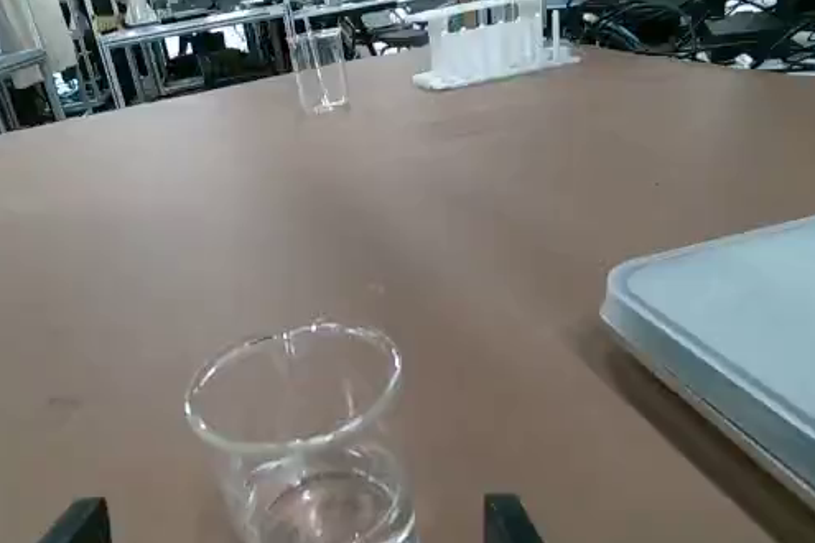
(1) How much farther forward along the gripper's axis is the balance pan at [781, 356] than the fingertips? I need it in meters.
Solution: 0.046 meters from the fingertips.
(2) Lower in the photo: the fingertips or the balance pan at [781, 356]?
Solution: In the photo, the fingertips appear lower than the balance pan at [781, 356].
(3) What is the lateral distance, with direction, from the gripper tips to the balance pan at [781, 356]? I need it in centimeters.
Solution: Approximately 14.7 centimeters to the right.
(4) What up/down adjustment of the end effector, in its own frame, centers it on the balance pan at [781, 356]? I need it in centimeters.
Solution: It's 2.4 centimeters up.
